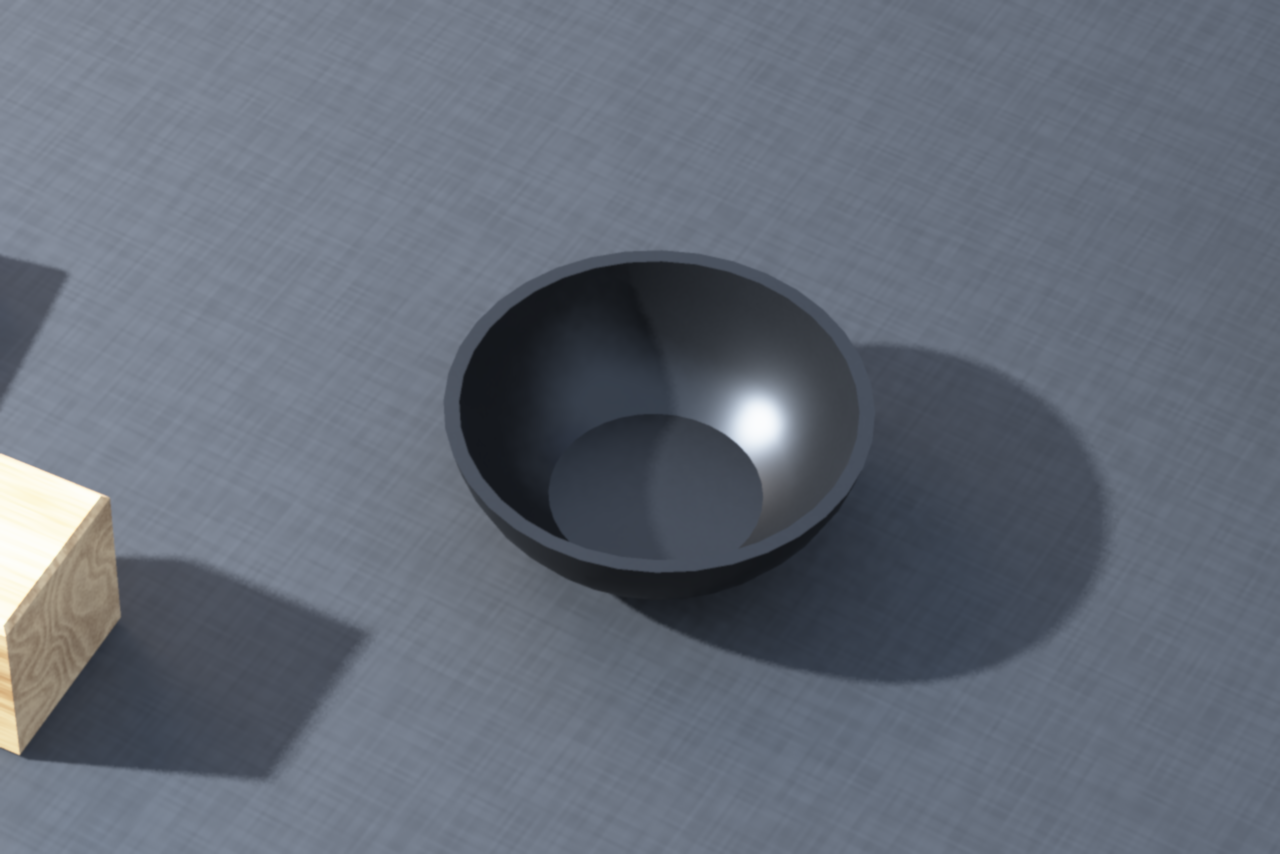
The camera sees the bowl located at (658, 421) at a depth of 97.1 centimetres.
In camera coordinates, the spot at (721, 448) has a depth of 96.7 centimetres.
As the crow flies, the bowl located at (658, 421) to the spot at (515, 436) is 3.1 centimetres.
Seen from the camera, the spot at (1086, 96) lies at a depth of 104.1 centimetres.
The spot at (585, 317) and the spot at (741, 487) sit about 4.6 centimetres from each other.
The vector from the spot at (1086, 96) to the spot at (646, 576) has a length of 18.6 centimetres.
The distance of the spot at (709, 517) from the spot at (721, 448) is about 1.8 centimetres.
